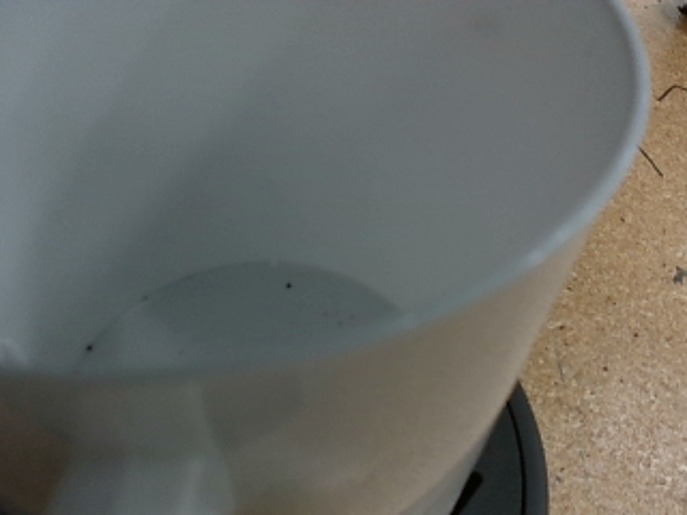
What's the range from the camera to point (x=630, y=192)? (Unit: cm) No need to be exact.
24 centimeters
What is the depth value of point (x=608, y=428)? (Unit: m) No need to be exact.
0.18 meters
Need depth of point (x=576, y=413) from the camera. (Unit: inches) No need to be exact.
7 inches
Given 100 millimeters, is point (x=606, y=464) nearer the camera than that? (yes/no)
No
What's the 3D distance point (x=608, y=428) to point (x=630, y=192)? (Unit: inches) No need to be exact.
4 inches
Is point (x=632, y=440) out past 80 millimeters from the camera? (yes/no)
Yes
